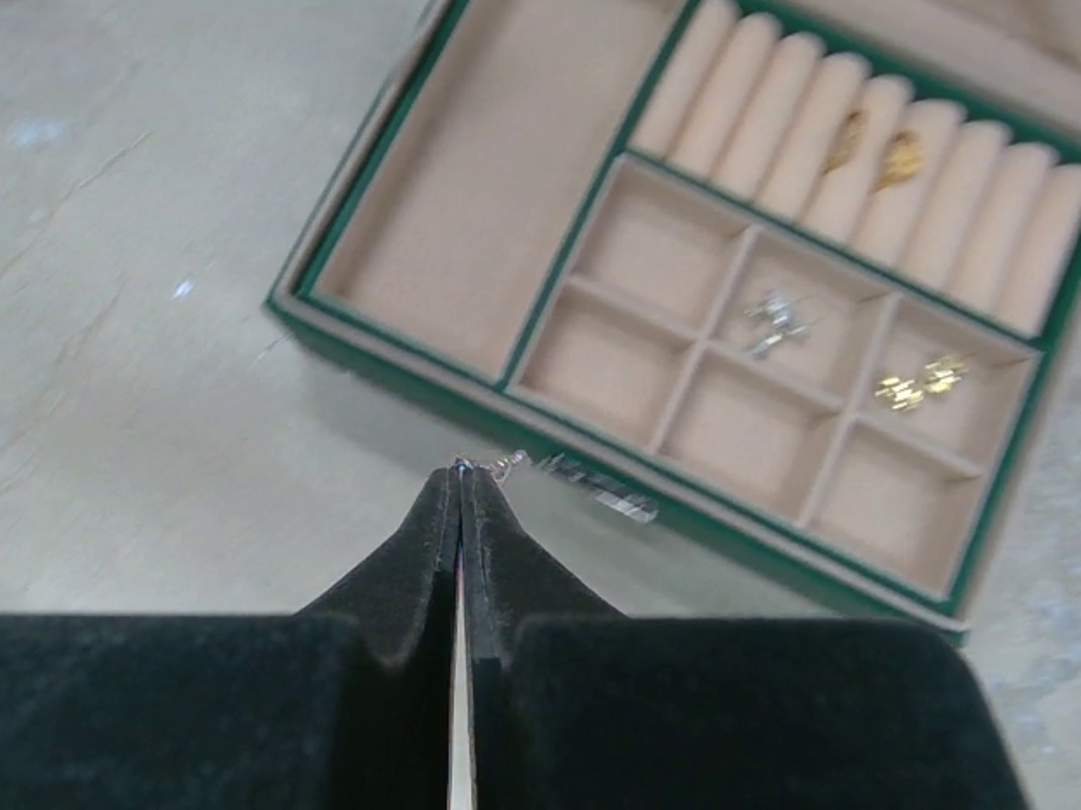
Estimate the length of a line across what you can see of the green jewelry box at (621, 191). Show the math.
True size ≈ 22.2 cm
Endpoints: (385, 90), (1057, 379)
Apparent size = sqrt((1057 - 385)^2 + (379 - 90)^2) = 732 px
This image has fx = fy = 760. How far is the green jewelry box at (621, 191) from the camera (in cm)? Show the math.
Depth = focal length * true size / apparent size = 760 * 22.2 / 732 = 23.0 cm
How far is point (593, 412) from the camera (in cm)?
23.5
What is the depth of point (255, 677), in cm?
3.2
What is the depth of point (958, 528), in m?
0.223
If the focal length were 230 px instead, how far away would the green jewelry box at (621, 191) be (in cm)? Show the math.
Depth = focal length * true size / apparent size = 230 * 22.2 / 732 = 7.0 cm
